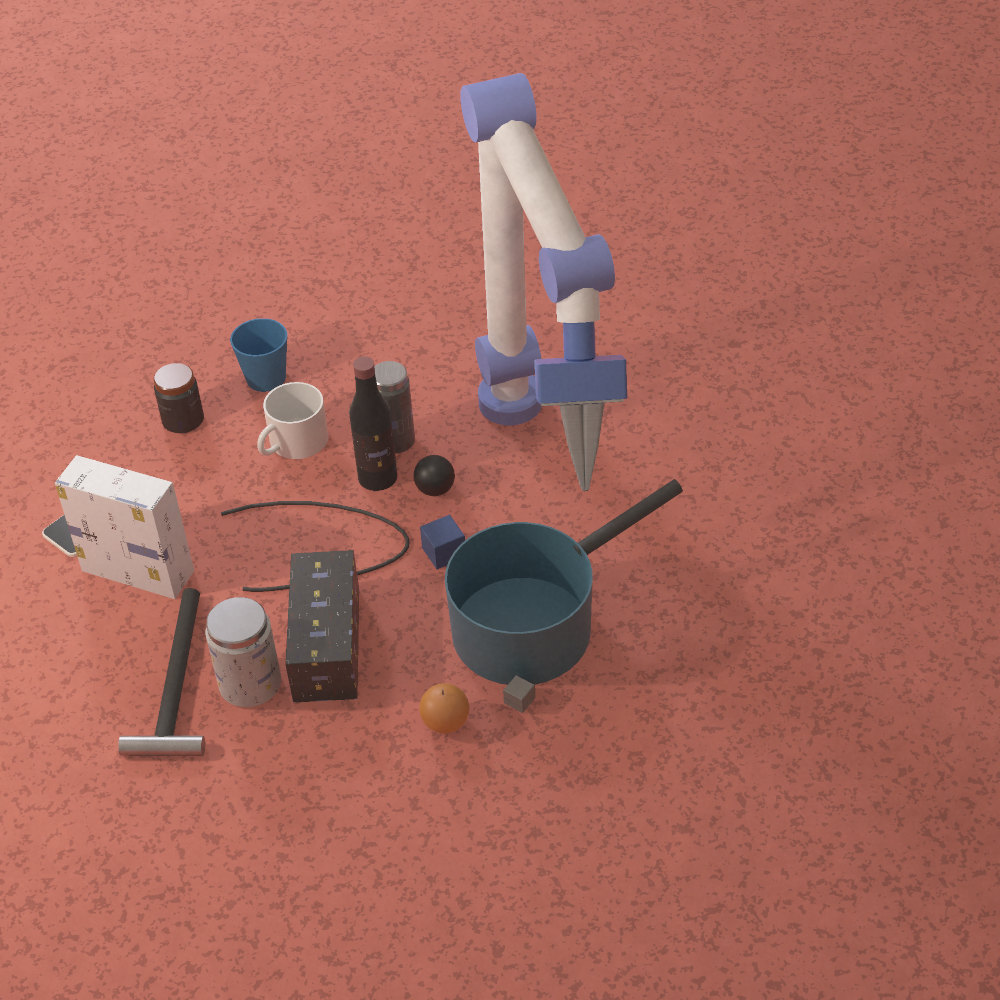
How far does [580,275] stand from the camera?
2.436 m

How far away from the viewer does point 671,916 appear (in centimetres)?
222.2

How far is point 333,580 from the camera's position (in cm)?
250.5

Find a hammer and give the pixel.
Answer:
(171,695)

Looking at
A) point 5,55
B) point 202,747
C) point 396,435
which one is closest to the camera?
point 202,747

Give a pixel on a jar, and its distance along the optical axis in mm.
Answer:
[397,402], 2708 mm

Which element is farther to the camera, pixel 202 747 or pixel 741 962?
pixel 202 747

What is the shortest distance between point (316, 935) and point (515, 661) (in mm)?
452

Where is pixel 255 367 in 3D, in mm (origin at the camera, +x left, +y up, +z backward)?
(382, 207, -2848)

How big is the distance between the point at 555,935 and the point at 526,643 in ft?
1.287

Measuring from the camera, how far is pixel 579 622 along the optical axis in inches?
95.92

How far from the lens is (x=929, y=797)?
2325 millimetres

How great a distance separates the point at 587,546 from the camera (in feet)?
8.172

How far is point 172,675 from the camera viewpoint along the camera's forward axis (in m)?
2.477

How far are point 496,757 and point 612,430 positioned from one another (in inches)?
24.93

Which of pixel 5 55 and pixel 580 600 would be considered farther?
pixel 5 55

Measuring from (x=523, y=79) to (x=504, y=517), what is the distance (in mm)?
643

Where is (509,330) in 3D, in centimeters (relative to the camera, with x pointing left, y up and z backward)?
(-1.4, 25.2, -270.4)

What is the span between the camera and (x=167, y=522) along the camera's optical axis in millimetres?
2521
